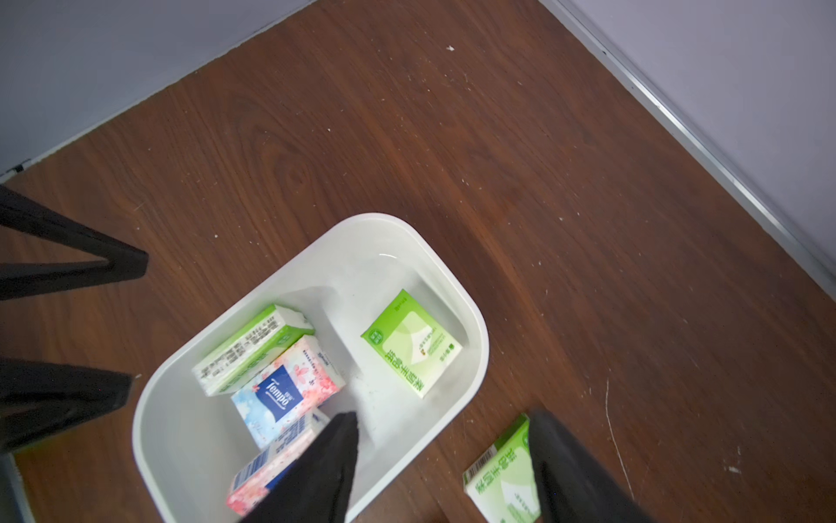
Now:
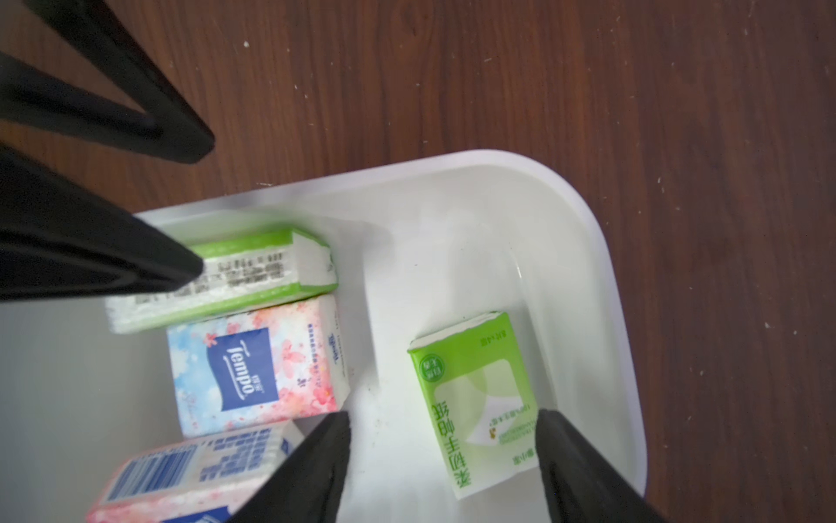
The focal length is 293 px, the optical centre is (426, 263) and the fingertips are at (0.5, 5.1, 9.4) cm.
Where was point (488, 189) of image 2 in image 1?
[364, 236]
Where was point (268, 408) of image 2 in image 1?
[300, 407]
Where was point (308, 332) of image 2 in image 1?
[305, 354]
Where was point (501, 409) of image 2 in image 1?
[421, 337]
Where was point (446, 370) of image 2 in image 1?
[383, 334]
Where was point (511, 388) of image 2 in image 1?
[421, 323]
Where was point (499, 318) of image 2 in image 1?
[400, 293]
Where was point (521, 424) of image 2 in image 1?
[436, 339]
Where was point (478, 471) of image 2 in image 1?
[425, 376]
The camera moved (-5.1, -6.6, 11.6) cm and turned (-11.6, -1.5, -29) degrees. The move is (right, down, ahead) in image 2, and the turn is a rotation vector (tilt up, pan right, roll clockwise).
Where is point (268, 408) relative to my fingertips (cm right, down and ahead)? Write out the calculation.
In image 1: (300, 407)
Lens distortion: small
With the camera's turn undone = (300, 407) rotated by (11.6, 1.5, 29) degrees = (279, 270)
Disparity in y = 270 - 408 = -138 px
Pixels from centre = 270 - 263 = 7 px
Depth = (focal length * move down - pixels from centre * move ahead) / disparity = (293 * (-6.6) - 7 * 11.6) / (-138) = (-1933.8 - 81.2) / (-138) = -2015 / (-138) = 14.6 cm
Right of the camera ~ -7.9 cm
Down from the camera ~ 6.7 cm
Offset = (right, down, depth) - fingertips = (-7.9, 6.7, 14.6) - (0.5, 5.1, 9.4) = (-8.4, 1.6, 5.2) cm
Between the fingers? no
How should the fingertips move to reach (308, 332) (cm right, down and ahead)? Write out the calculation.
In image 1: (305, 354)
Lens distortion: small
With the camera's turn undone = (305, 354) rotated by (11.6, 1.5, 29) degrees = (302, 229)
Disparity in y = 229 - 332 = -103 px
Pixels from centre = 229 - 263 = -34 px
Depth = (focal length * move down - pixels from centre * move ahead) / disparity = (293 * (-6.6) - (-34) * 11.6) / (-103) = (-1933.8 - (-394.4)) / (-103) = -1539.4 / (-103) = 14.9 cm
Right of the camera ~ -6.1 cm
Down from the camera ~ 3.3 cm
Offset = (right, down, depth) - fingertips = (-6.1, 3.3, 14.9) - (0.5, 5.1, 9.4) = (-6.6, -1.8, 5.5) cm
Between the fingers? no
